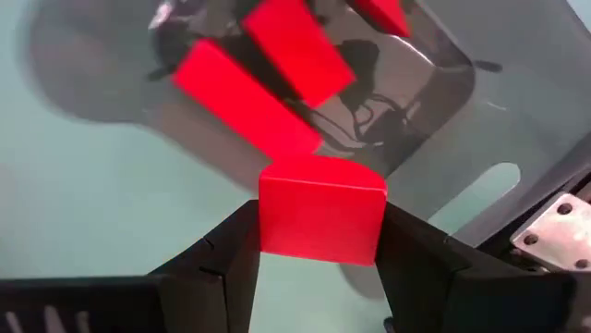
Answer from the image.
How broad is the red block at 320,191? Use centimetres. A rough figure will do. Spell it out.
Four centimetres
